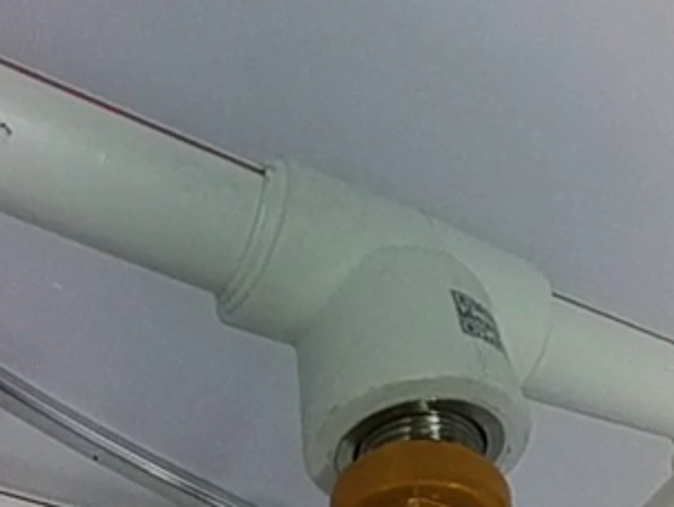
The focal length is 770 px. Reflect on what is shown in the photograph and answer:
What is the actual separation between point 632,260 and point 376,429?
1.329 ft

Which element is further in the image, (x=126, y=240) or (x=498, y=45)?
(x=498, y=45)

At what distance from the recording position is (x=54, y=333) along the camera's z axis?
0.57m

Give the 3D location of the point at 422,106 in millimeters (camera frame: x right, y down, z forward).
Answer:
(50, -87, 448)

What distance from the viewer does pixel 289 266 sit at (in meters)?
0.13

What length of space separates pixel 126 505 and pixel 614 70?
17.69 inches

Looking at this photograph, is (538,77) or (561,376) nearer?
(561,376)

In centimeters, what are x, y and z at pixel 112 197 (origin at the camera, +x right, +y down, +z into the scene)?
(-3.6, -0.9, 12.0)

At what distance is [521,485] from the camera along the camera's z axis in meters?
0.57

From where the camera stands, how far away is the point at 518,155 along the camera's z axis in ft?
1.48

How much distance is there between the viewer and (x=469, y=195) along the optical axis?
46.9 cm

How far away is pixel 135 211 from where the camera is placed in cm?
12.1

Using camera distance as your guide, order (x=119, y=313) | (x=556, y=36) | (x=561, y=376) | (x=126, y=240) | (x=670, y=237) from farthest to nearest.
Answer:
(x=119, y=313) → (x=670, y=237) → (x=556, y=36) → (x=561, y=376) → (x=126, y=240)

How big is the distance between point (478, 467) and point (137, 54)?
0.42m

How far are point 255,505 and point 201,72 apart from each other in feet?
1.15

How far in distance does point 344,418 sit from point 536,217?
380mm

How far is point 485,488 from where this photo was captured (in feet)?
0.32

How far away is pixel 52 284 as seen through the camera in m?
0.55

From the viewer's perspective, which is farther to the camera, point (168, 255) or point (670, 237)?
point (670, 237)

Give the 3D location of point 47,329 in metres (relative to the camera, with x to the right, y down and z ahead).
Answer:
(-0.224, 0.059, 0.568)

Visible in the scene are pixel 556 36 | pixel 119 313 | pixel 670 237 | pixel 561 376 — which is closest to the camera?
pixel 561 376

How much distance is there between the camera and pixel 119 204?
0.395ft
